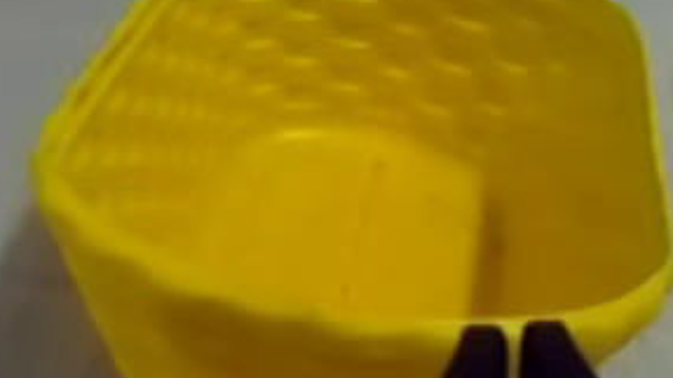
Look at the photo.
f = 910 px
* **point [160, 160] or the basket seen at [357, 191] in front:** point [160, 160]
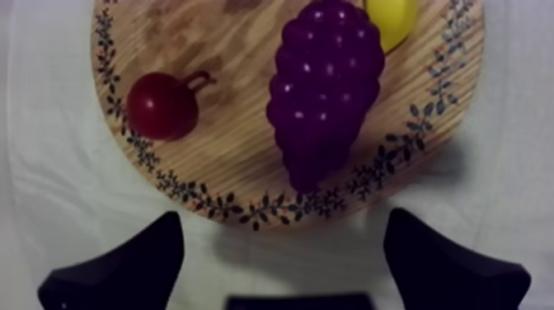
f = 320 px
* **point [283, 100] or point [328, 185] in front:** point [283, 100]
